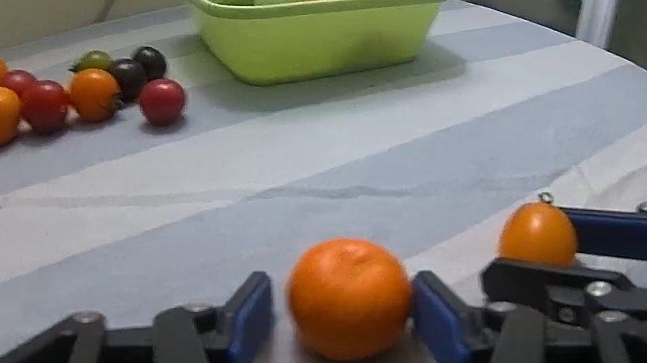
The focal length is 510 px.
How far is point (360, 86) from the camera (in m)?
0.334
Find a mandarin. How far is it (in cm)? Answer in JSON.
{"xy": [348, 299], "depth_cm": 13.3}
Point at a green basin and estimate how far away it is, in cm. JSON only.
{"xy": [323, 39], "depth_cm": 29.1}
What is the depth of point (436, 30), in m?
0.432
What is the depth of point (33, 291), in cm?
17.5
